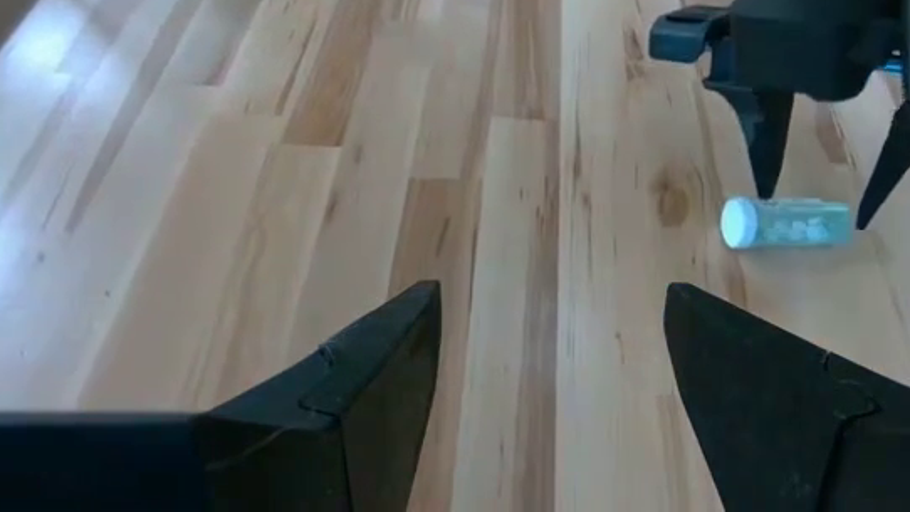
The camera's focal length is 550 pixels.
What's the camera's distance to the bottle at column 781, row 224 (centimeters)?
about 28.6 cm
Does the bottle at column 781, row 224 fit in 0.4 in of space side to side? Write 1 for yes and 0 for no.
0
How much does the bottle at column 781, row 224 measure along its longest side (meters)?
about 0.070 m
